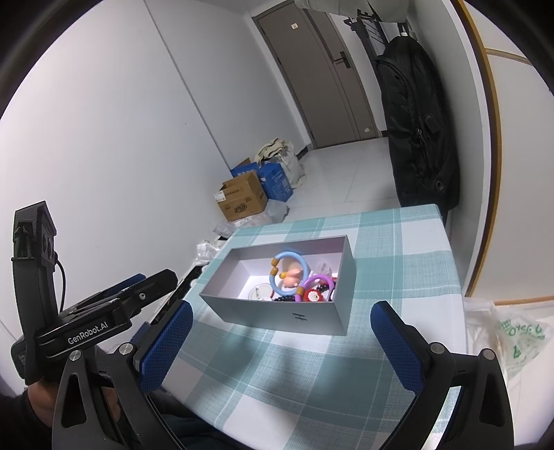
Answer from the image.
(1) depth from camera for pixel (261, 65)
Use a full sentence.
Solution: The distance between the lens and pixel (261, 65) is 69.8 inches.
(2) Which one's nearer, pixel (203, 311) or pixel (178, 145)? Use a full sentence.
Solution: The nearer to the camera, of pixel (203, 311) and pixel (178, 145), is pixel (203, 311).
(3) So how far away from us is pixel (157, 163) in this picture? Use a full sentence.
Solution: Seen from the camera, pixel (157, 163) lies at a depth of 39.3 inches.
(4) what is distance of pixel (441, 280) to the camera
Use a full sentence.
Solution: Along the camera's viewing axis, pixel (441, 280) is 7.7 inches out.
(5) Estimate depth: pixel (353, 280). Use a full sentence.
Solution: The range from the camera to pixel (353, 280) is 9.8 inches.
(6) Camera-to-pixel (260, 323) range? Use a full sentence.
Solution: The distance between the camera and pixel (260, 323) comes out to 9.8 inches.
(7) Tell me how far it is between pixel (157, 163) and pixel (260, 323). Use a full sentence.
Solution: The vector from pixel (157, 163) to pixel (260, 323) has a length of 45.1 inches.
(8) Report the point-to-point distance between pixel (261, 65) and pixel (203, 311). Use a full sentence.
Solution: The Euclidean distance from pixel (261, 65) to pixel (203, 311) measures 99.1 inches.
